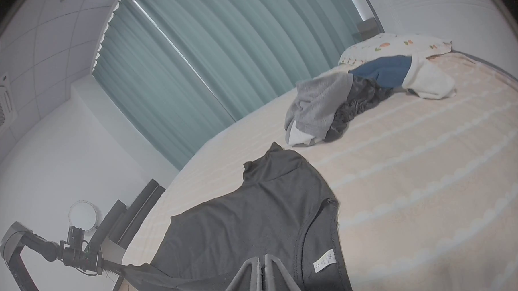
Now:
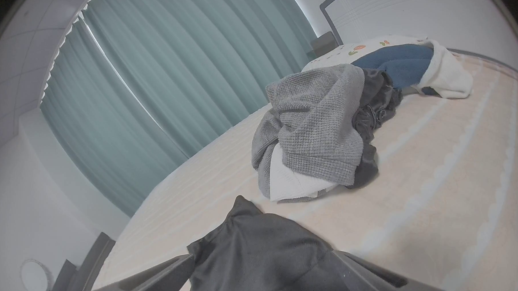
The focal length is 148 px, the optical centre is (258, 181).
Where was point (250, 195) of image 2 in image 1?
[280, 143]
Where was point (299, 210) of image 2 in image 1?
[301, 150]
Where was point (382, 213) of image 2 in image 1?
[333, 152]
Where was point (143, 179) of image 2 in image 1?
[194, 136]
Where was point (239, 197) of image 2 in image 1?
[274, 142]
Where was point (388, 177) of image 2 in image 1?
[345, 138]
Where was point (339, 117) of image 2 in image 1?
[320, 108]
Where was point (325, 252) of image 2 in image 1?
[303, 161]
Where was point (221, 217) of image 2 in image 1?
[263, 153]
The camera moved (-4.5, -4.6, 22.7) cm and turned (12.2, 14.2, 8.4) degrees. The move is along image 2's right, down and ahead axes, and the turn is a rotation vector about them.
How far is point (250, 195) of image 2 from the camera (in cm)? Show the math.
Same point in image 1: (280, 143)
Lens distortion: small
With the camera's turn undone = (280, 143) rotated by (-12.2, -14.2, -8.4) degrees = (240, 175)
Shift in y = 175 - 195 = -20 px
Pixels from centre = 175 - 181 = -6 px
Depth = (focal length * move down - pixels from centre * move ahead) / shift = (148 * (-4.6) - (-6) * 22.7) / (-20) = (-680.8 - (-136.2)) / (-20) = -544.6 / (-20) = 27.2 cm
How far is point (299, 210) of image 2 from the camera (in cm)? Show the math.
Same point in image 1: (301, 150)
Lens distortion: small
With the camera's turn undone = (301, 150) rotated by (-12.2, -14.2, -8.4) degrees = (260, 180)
Shift in x = 260 - 299 = -39 px
Pixels from centre = 260 - 258 = 2 px
Depth = (focal length * move right - pixels from centre * move ahead) / shift = (148 * (-4.5) - 2 * 22.7) / (-39) = (-666 - 45.4) / (-39) = -711.4 / (-39) = 18.2 cm
